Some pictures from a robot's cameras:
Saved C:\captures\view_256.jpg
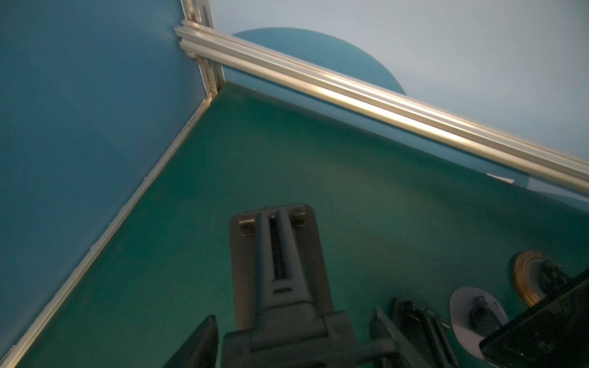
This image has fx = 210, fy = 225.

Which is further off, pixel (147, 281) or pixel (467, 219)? pixel (467, 219)
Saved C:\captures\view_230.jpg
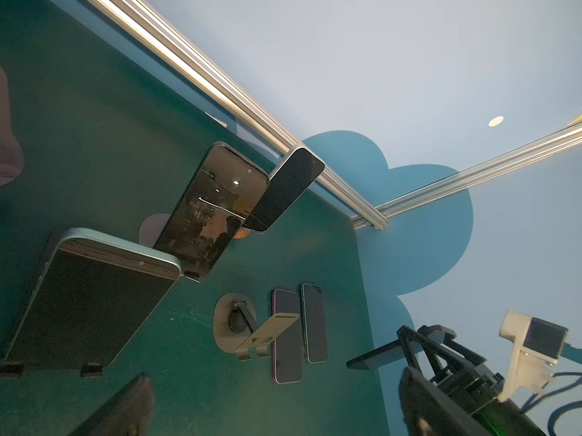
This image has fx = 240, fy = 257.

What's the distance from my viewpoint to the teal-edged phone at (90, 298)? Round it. 15 cm
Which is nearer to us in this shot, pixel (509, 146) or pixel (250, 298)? pixel (250, 298)
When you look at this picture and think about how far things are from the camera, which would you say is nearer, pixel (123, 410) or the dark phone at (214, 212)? pixel (123, 410)
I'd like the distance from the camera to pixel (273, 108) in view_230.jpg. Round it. 48 cm
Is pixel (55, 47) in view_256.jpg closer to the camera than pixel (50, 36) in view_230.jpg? yes
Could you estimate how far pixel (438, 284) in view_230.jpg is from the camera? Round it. 67 cm
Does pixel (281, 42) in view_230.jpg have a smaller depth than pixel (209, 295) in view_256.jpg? no
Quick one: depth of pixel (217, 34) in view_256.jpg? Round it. 33 cm
